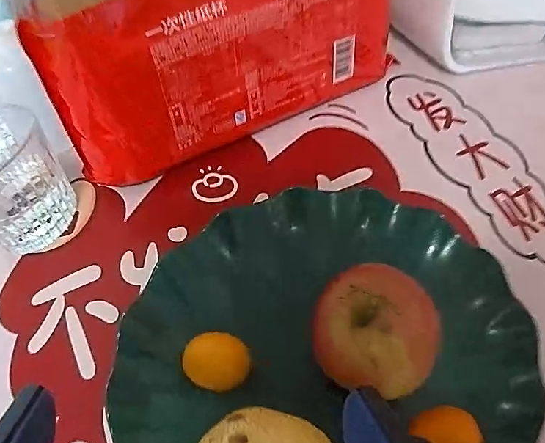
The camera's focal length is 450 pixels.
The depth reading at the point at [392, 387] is 19.2 cm.
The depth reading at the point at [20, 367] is 24.7 cm.
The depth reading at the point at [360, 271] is 21.2 cm.
